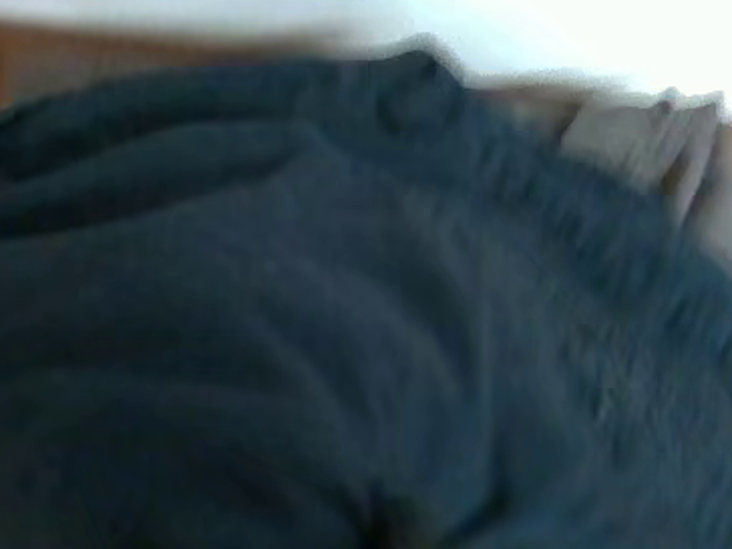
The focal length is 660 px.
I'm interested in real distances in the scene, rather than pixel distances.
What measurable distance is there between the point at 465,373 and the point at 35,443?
0.160m

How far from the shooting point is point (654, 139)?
31.7 cm

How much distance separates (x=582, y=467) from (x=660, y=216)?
0.392ft

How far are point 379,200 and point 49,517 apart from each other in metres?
0.176

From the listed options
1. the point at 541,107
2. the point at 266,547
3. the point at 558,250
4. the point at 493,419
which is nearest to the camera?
the point at 266,547

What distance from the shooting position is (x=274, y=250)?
0.261m

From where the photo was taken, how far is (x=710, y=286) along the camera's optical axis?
29.1 centimetres

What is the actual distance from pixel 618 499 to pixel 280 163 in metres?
0.195

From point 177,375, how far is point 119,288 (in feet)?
0.141

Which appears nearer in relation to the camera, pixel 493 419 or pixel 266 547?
pixel 266 547

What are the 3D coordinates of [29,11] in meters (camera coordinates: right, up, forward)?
(-0.159, 0.124, 0.303)

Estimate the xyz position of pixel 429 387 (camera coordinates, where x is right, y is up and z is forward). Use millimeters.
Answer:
(24, -44, 253)

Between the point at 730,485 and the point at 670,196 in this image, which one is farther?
the point at 670,196

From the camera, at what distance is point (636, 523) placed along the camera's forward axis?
0.835 ft

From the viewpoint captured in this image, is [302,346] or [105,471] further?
[302,346]

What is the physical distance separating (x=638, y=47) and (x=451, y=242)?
0.390 feet

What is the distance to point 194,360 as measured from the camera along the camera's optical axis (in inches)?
9.09

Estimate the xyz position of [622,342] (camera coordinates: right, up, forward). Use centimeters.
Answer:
(11.0, -3.0, 28.5)

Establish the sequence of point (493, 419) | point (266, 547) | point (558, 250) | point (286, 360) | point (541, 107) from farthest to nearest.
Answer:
point (541, 107), point (558, 250), point (493, 419), point (286, 360), point (266, 547)

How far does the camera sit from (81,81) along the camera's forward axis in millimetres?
302

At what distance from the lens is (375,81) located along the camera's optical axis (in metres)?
0.307

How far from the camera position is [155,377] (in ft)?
0.745

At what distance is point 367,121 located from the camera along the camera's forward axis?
11.98 inches
